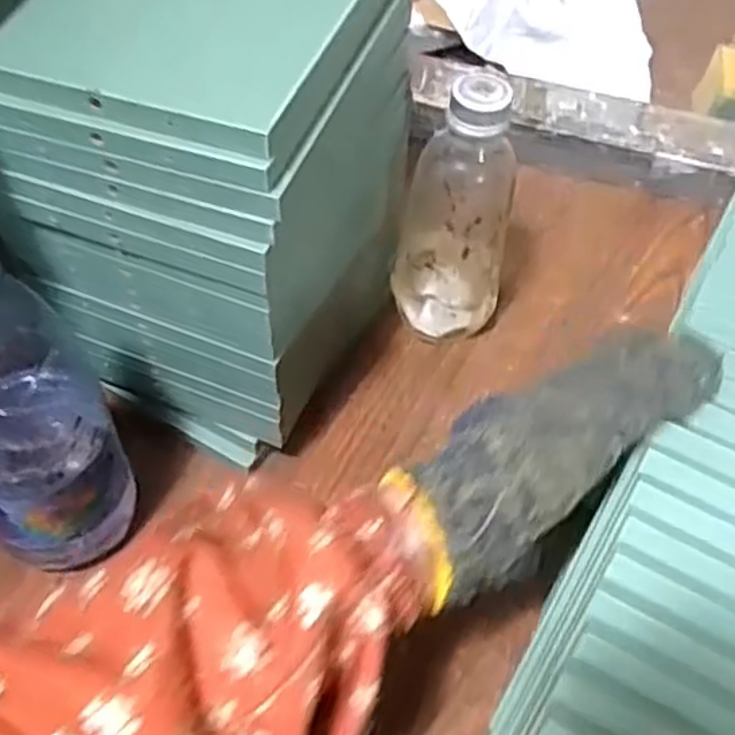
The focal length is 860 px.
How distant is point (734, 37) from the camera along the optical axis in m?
0.72

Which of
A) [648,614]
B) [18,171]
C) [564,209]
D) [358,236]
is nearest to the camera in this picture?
[648,614]

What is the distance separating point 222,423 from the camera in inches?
17.46

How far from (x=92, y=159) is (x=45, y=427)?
0.11 meters

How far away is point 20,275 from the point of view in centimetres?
40.2

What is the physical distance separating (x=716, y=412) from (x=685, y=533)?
56 millimetres

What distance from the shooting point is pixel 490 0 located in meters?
0.64

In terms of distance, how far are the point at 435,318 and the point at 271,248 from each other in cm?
18.2

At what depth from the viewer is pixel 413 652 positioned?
41.0cm

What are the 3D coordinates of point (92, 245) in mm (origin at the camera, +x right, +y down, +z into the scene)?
(-120, -53, 368)

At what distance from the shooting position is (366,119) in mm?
398

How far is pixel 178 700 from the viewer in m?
0.25

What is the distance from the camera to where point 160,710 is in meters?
0.24

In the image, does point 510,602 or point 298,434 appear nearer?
point 510,602

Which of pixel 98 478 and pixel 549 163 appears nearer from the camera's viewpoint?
pixel 98 478

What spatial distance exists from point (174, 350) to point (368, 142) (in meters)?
0.14

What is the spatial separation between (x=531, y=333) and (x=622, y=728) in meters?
0.30

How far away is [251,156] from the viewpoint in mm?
306

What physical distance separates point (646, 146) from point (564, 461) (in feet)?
1.17

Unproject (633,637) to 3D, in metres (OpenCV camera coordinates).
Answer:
(0.085, 0.087, 0.281)

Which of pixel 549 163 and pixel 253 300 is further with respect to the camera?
pixel 549 163

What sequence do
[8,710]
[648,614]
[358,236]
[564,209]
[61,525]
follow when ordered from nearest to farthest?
1. [8,710]
2. [648,614]
3. [61,525]
4. [358,236]
5. [564,209]

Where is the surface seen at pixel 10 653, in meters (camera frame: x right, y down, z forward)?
(-0.107, 0.086, 0.257)
